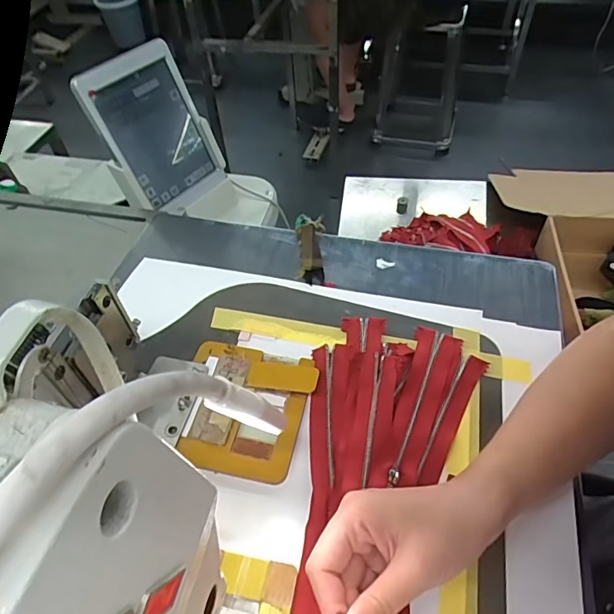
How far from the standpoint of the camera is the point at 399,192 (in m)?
1.047

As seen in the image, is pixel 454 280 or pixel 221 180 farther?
pixel 221 180

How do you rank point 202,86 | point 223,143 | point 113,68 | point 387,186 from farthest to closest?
1. point 223,143
2. point 202,86
3. point 387,186
4. point 113,68

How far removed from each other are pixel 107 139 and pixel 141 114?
65 mm

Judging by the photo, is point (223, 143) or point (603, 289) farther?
point (223, 143)

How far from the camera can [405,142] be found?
2366 millimetres

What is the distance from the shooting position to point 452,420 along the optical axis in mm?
391

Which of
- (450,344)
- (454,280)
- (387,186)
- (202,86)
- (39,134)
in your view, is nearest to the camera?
(450,344)

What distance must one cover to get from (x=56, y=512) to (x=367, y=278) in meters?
0.425

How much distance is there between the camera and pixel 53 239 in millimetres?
579

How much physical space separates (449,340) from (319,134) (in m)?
2.353

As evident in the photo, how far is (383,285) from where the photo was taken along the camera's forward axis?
0.494 meters

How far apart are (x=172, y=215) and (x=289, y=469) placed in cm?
36.5

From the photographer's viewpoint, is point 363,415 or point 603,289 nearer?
point 363,415

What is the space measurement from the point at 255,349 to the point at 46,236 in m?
0.332

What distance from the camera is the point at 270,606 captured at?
0.307 metres

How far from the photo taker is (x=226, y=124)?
7.299 ft

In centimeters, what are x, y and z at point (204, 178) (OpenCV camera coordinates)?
(-16.5, -20.6, 76.1)

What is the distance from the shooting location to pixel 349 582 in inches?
10.51

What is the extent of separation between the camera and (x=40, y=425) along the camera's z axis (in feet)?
0.403

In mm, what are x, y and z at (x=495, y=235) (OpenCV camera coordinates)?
(355, -135, 892)

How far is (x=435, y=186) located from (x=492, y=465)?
2.913 feet

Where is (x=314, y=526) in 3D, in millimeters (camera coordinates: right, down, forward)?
(5, 156, 336)
